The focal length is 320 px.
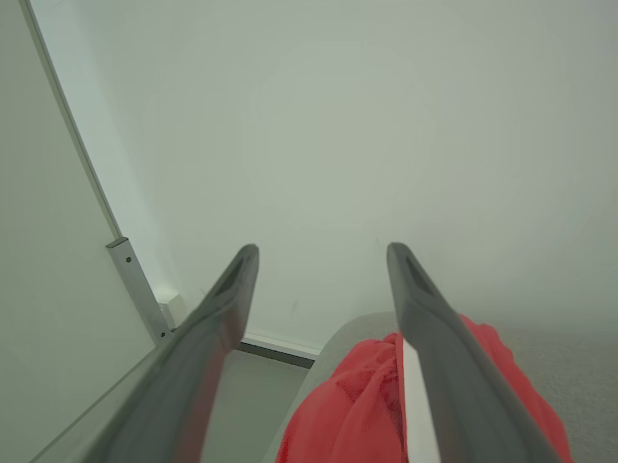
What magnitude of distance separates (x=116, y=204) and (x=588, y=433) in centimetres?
84.2

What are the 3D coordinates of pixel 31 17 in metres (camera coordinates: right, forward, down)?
(-0.483, 0.549, -0.376)

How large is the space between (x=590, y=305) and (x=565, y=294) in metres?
0.04

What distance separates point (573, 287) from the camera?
434mm

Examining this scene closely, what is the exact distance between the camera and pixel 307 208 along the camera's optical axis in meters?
0.59

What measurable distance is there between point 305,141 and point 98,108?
1.482ft

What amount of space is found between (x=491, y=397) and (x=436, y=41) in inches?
18.62

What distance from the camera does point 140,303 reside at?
2.483 ft

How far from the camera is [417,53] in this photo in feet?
1.40

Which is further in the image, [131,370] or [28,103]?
[131,370]

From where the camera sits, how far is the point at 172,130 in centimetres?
66.1

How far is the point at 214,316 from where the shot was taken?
0.08 meters

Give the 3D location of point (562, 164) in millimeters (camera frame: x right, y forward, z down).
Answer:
(331, 394, -88)

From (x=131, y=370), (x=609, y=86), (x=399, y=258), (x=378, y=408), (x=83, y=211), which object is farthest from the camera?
(x=131, y=370)

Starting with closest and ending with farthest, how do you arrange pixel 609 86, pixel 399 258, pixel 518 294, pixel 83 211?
1. pixel 399 258
2. pixel 609 86
3. pixel 518 294
4. pixel 83 211

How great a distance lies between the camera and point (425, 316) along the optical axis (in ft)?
0.26

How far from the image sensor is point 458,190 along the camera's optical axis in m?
0.46

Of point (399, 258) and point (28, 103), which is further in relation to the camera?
point (28, 103)

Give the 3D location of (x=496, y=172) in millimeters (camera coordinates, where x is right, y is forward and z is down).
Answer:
(263, 432, -84)

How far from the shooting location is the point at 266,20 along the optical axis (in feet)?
1.64

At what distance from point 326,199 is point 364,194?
0.237 feet

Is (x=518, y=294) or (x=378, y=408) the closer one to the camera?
(x=378, y=408)

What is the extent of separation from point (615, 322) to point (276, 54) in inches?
25.81
